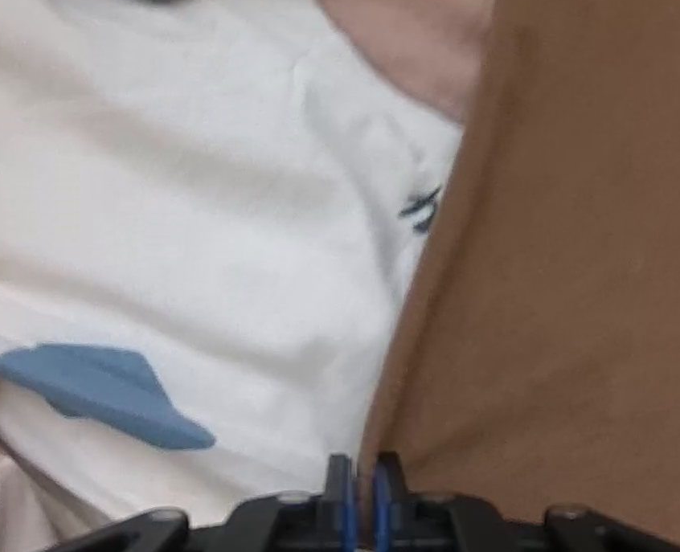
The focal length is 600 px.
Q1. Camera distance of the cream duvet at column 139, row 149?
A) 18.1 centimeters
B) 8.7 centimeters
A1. A) 18.1 centimeters

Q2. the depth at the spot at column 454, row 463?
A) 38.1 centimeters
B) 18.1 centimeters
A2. B) 18.1 centimeters

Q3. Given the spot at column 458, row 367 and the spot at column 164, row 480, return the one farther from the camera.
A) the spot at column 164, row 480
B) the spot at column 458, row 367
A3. B) the spot at column 458, row 367

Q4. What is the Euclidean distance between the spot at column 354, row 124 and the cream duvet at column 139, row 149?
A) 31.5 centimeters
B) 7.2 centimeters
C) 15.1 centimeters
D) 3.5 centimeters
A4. B) 7.2 centimeters

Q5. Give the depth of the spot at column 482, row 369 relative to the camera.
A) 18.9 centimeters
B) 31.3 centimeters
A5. A) 18.9 centimeters

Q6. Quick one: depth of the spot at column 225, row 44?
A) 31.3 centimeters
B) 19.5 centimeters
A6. B) 19.5 centimeters

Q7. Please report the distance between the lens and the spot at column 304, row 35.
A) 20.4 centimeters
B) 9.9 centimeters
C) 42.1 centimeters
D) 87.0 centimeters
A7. A) 20.4 centimeters

